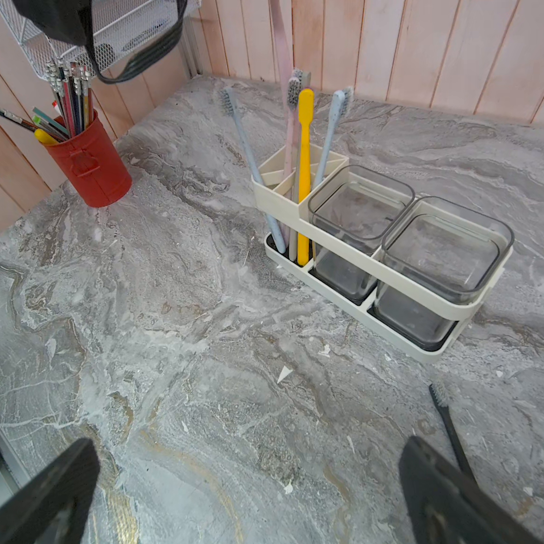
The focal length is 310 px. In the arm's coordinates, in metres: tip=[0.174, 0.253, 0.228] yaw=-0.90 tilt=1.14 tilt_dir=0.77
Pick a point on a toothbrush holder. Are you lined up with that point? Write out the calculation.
Toothbrush holder: pixel (274, 197)
Where the gripper would land if lowered straight down: (305, 511)
Gap right in the image: about 0.001 m
Gap up in the image: about 0.241 m
Image right, in the arm's axes = (cos(yaw), sin(yaw)) = (cos(-0.90), sin(-0.90)) = (0.622, -0.783)
Image up, in the arm's axes = (-sin(yaw), cos(yaw)) = (0.783, 0.622)
Move = gap right * image right + gap up * image up = 0.001 * (0.622, -0.783) + 0.241 * (0.783, 0.622) = (0.189, 0.149) m
Goal = tip + move = (0.174, 0.253) + (0.189, 0.149) = (0.363, 0.402) m
Length of the move = sqrt(0.189^2 + 0.149^2) = 0.241 m
Lined up (within 0.02 m)? 0.241 >= 0.02, so no
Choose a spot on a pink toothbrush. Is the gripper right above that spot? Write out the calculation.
Pink toothbrush: pixel (289, 142)
Where the gripper would land if lowered straight down: (305, 511)
Gap right in the image: about 0.021 m, ignoring height (the point only appears left of the landing spot because of the viewpoint)
Gap up in the image: about 0.267 m
Image right, in the arm's axes = (cos(yaw), sin(yaw)) = (cos(-0.90), sin(-0.90)) = (0.622, -0.783)
Image up, in the arm's axes = (-sin(yaw), cos(yaw)) = (0.783, 0.622)
Move = gap right * image right + gap up * image up = 0.021 * (0.622, -0.783) + 0.267 * (0.783, 0.622) = (0.222, 0.150) m
Goal = tip + move = (0.174, 0.253) + (0.222, 0.150) = (0.396, 0.403) m
Length of the move = sqrt(0.222^2 + 0.150^2) = 0.268 m
Lined up (within 0.02 m)? 0.268 >= 0.02, so no
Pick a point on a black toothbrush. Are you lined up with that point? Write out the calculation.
Black toothbrush: pixel (446, 423)
Where the gripper would land if lowered straight down: (305, 511)
Gap right in the image: about 0.129 m
Gap up in the image: about 0.058 m
Image right, in the arm's axes = (cos(yaw), sin(yaw)) = (cos(-0.90), sin(-0.90)) = (0.622, -0.783)
Image up, in the arm's axes = (-sin(yaw), cos(yaw)) = (0.783, 0.622)
Move = gap right * image right + gap up * image up = 0.129 * (0.622, -0.783) + 0.058 * (0.783, 0.622) = (0.126, -0.065) m
Goal = tip + move = (0.174, 0.253) + (0.126, -0.065) = (0.300, 0.188) m
Length of the move = sqrt(0.126^2 + (-0.065)^2) = 0.142 m
Lined up (within 0.02 m)? 0.142 >= 0.02, so no
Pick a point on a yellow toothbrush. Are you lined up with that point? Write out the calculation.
Yellow toothbrush: pixel (305, 170)
Where the gripper would land if lowered straight down: (305, 511)
Gap right in the image: about 0.034 m
Gap up in the image: about 0.247 m
Image right, in the arm's axes = (cos(yaw), sin(yaw)) = (cos(-0.90), sin(-0.90)) = (0.622, -0.783)
Image up, in the arm's axes = (-sin(yaw), cos(yaw)) = (0.783, 0.622)
Move = gap right * image right + gap up * image up = 0.034 * (0.622, -0.783) + 0.247 * (0.783, 0.622) = (0.215, 0.127) m
Goal = tip + move = (0.174, 0.253) + (0.215, 0.127) = (0.389, 0.380) m
Length of the move = sqrt(0.215^2 + 0.127^2) = 0.250 m
Lined up (within 0.02 m)? 0.250 >= 0.02, so no
